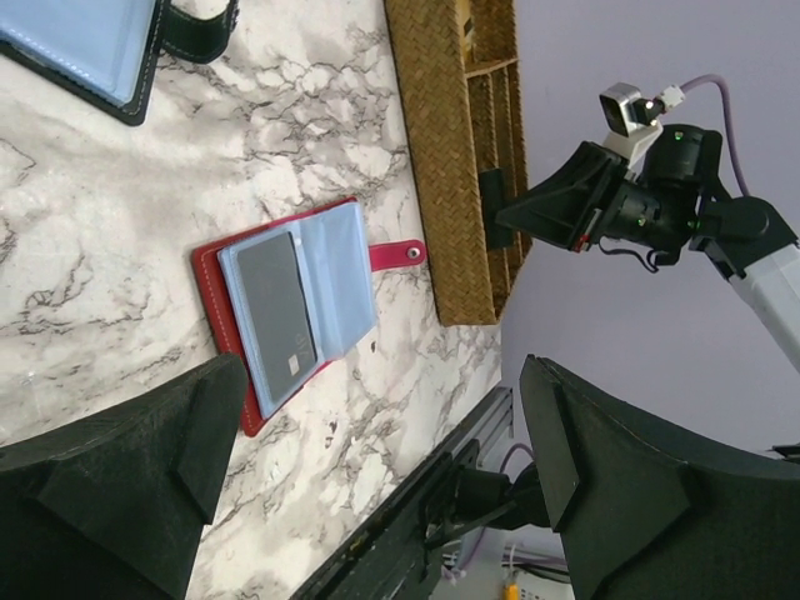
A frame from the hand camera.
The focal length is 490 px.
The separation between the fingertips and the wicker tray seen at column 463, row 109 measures 13in.
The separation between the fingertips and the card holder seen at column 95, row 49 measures 6in.
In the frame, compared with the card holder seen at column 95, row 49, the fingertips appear lower.
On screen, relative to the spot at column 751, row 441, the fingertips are higher.
